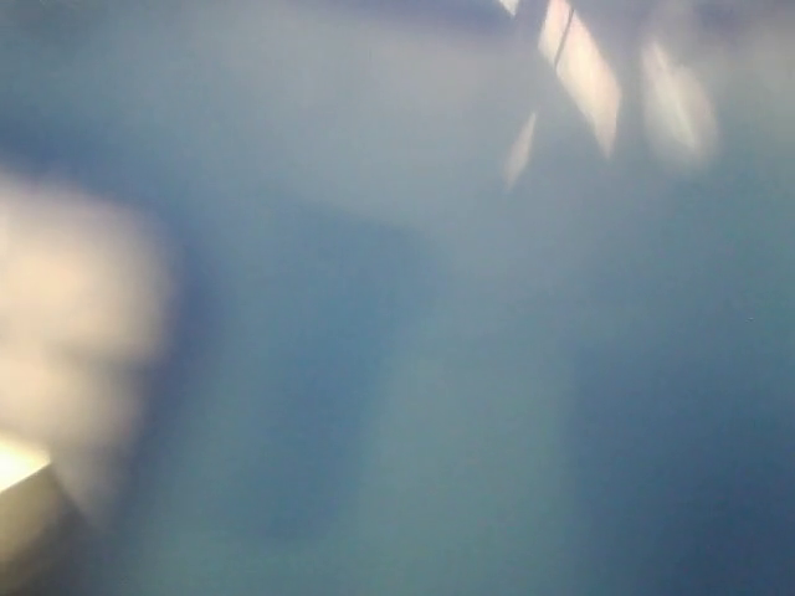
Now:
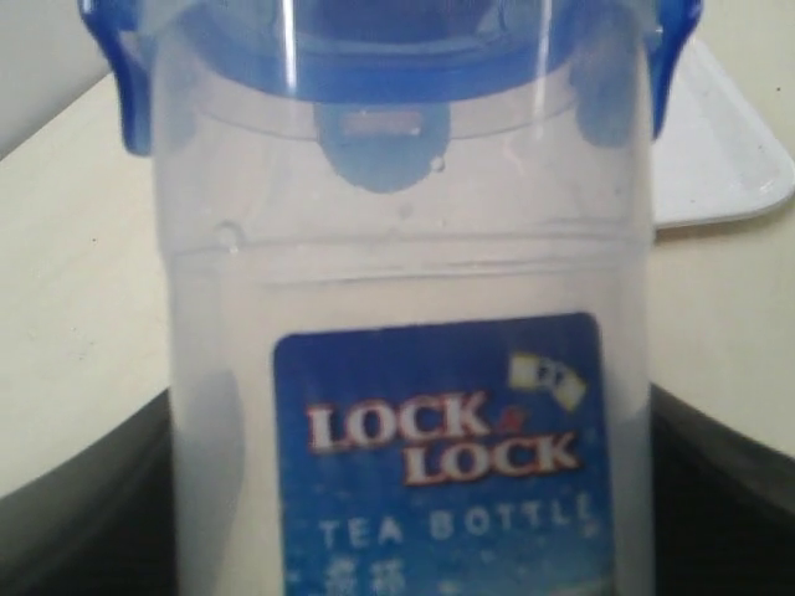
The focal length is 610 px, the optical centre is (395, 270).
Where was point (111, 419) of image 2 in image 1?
out of view
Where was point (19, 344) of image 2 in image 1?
out of view
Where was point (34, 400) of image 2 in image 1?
out of view
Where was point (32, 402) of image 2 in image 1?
out of view
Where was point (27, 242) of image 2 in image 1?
out of view
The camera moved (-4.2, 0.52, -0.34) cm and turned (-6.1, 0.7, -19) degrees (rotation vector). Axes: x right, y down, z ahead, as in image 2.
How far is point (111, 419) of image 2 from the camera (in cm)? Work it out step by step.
In image 1: out of view, so can't triangulate
Depth by eye ~ 23.5 cm
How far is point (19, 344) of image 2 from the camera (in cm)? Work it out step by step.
In image 1: out of view, so can't triangulate
Depth by eye ~ 28.1 cm
